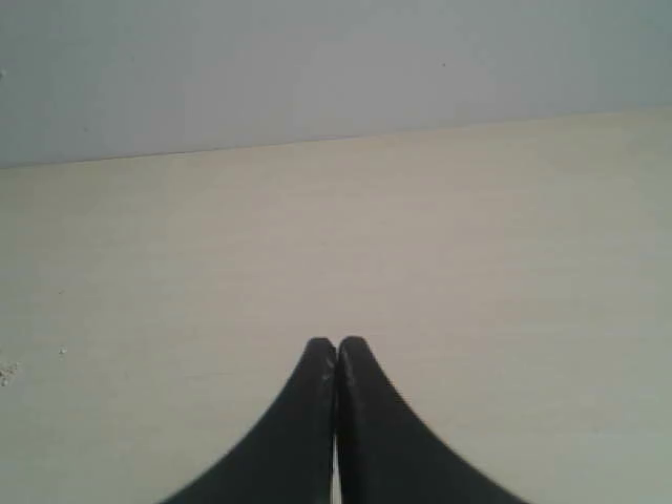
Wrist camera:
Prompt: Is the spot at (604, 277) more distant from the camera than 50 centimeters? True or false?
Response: false

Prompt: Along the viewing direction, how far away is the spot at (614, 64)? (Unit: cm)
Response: The spot at (614, 64) appears at a camera distance of 60.3 centimeters.

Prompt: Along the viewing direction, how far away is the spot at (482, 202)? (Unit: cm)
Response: In camera coordinates, the spot at (482, 202) has a depth of 50.7 centimeters.

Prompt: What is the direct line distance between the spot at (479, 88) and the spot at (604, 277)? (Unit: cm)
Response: The spot at (479, 88) and the spot at (604, 277) are 30.6 centimeters apart.

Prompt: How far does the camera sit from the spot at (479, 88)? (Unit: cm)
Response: The camera sees the spot at (479, 88) at a depth of 62.4 centimeters.

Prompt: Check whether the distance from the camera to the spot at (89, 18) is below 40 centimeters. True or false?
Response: false

